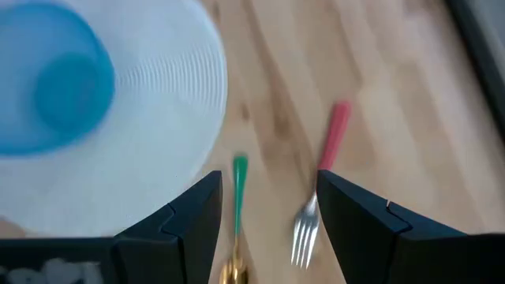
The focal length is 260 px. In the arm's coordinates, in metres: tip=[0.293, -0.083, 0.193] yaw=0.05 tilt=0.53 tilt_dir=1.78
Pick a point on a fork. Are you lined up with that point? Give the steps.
Fork: pixel (306, 224)
Going straight down, the gripper lands at: (276, 184)
Error right in the picture ≈ 0.034 m
Error up in the picture ≈ -0.045 m
Picture right, in the arm's axes = (cos(yaw), sin(yaw)) = (cos(0.05), sin(0.05)) = (0.999, 0.050)
Picture up, in the arm's axes = (-sin(yaw), cos(yaw)) = (-0.050, 0.999)
Move = error right × picture right + error up × picture up = 0.034 × (0.999, 0.050) + (-0.045) × (-0.050, 0.999) = (0.036, -0.043) m
Goal = tip + move = (0.293, -0.083) + (0.036, -0.043) = (0.329, -0.126) m
Length of the move = √(0.036² + (-0.043)²) = 0.056 m
Lined up (within 0.02 m)? 0.056 ≥ 0.02, so no
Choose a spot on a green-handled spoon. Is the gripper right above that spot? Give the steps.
Green-handled spoon: pixel (236, 218)
Going straight down, the gripper lands at: (276, 184)
Error right in the picture ≈ -0.047 m
Error up in the picture ≈ -0.040 m
Picture right, in the arm's axes = (cos(yaw), sin(yaw)) = (cos(0.05), sin(0.05)) = (0.999, 0.050)
Picture up, in the arm's axes = (-sin(yaw), cos(yaw)) = (-0.050, 0.999)
Move = error right × picture right + error up × picture up = -0.047 × (0.999, 0.050) + (-0.040) × (-0.050, 0.999) = (-0.045, -0.042) m
Goal = tip + move = (0.293, -0.083) + (-0.045, -0.042) = (0.248, -0.125) m
Length of the move = √((-0.045)² + (-0.042)²) = 0.062 m
Lined up (within 0.02 m)? 0.062 ≥ 0.02, so no
